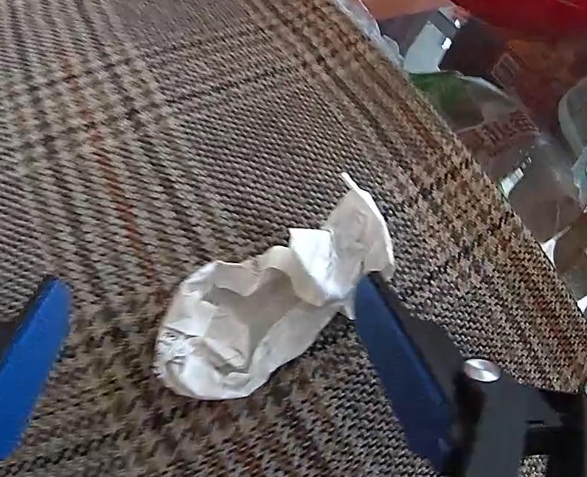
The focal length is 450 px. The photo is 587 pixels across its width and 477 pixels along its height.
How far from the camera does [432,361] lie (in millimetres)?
84

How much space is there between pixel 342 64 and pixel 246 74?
0.046 m

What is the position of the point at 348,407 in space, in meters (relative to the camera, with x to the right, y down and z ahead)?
(0.018, 0.051, 0.130)

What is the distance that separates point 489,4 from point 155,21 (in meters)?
0.185

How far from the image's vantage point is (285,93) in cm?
17.9

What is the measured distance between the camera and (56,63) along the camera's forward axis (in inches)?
6.27

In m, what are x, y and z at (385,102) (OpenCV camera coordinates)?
(0.041, -0.057, 0.187)

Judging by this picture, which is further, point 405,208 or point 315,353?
point 405,208

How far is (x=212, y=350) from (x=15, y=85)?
0.429ft

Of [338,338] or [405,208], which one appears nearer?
[338,338]

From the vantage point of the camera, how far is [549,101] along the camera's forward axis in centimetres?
36.6

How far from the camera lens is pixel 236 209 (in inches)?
5.90

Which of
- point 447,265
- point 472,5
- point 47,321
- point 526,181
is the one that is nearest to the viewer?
point 47,321

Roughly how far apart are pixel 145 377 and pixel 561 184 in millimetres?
324

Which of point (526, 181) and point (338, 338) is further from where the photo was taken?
point (526, 181)

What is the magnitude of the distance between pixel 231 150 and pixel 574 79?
361 mm

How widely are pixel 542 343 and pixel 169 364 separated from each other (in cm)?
13.5

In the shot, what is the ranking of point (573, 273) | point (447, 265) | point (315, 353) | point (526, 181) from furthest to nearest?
point (526, 181)
point (573, 273)
point (447, 265)
point (315, 353)

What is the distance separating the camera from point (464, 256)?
163 millimetres

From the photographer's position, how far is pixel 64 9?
0.174 meters

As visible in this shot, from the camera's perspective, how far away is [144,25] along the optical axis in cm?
18.0

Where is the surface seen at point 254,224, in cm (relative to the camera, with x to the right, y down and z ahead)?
(-1.3, -0.5, 14.9)

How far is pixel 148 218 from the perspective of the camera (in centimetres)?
14.1
